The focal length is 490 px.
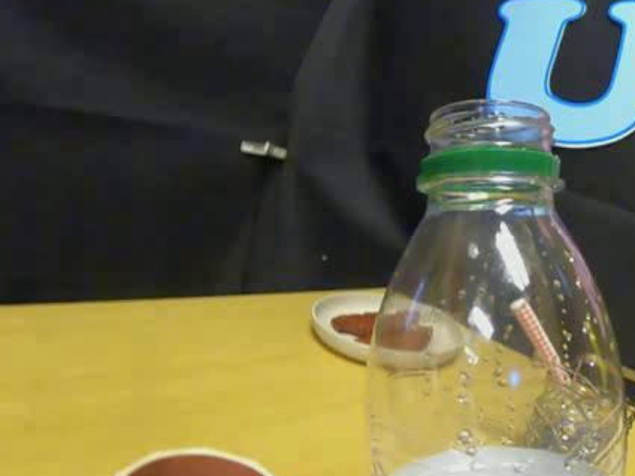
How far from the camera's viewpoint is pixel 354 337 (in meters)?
0.57

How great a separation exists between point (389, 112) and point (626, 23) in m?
0.50

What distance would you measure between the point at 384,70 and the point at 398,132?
0.18 m

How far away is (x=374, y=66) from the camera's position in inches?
40.41

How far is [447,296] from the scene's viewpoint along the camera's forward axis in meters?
0.09

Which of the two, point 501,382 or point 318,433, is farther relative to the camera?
point 318,433

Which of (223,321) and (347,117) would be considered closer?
(223,321)

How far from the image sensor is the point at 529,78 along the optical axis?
2.293ft

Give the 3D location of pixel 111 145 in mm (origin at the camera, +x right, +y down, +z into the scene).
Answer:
(-471, -237, 997)

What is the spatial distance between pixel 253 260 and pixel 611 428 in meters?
1.13

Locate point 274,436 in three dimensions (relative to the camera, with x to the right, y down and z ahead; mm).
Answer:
(-46, 182, 377)

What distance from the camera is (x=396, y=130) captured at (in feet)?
3.09

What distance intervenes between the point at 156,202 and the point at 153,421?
0.78 meters

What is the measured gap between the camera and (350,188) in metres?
1.02

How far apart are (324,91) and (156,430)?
3.065 ft

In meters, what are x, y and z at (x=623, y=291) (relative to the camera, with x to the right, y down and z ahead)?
(0.394, 0.075, 0.542)

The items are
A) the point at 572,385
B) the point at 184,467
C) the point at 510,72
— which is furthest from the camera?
the point at 510,72

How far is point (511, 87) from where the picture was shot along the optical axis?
726 mm

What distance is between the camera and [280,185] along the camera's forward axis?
1.16 metres

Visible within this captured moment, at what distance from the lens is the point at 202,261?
1140 millimetres

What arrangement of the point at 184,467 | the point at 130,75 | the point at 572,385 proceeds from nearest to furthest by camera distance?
the point at 572,385, the point at 184,467, the point at 130,75

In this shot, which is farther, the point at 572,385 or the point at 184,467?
the point at 184,467

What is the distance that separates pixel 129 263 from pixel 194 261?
6.34 inches
